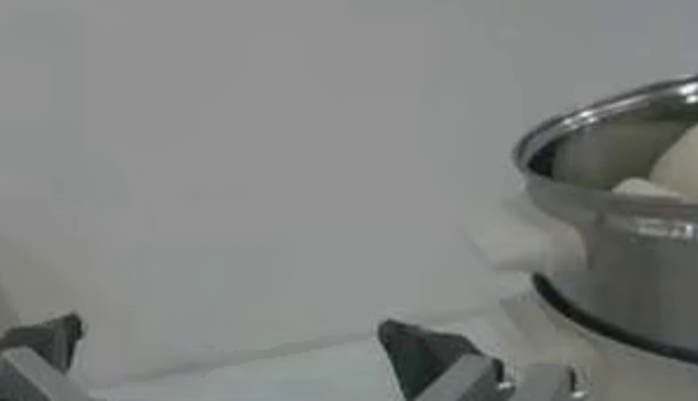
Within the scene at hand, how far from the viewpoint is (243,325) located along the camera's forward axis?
78.0 cm

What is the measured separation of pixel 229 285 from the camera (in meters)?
0.770

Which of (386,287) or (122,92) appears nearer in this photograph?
(122,92)

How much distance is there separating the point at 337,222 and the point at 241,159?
0.365 feet

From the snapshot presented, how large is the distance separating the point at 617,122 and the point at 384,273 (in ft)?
0.972

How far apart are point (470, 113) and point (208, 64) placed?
0.250 m

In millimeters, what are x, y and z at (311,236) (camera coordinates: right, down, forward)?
(-39, 35, 764)

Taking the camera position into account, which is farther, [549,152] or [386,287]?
[386,287]

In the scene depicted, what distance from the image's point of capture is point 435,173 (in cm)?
75.9

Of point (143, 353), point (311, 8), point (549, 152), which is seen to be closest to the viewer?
point (549, 152)

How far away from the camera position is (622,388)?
417mm

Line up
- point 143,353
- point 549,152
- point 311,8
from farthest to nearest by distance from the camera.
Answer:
point 143,353, point 311,8, point 549,152

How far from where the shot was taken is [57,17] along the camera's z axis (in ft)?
2.293

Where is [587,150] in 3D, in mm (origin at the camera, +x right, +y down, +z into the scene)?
(152, -34, 539)

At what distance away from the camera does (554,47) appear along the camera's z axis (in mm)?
740

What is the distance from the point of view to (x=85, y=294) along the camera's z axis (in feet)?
2.501

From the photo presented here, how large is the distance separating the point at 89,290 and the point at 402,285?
0.314 meters

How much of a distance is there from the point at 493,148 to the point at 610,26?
14.9 cm

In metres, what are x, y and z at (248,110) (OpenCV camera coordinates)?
(-0.097, -0.086, 0.733)

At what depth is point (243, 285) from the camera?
0.771m

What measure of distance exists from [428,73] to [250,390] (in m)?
0.338

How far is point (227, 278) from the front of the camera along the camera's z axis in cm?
76.8

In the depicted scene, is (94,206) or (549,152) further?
(94,206)
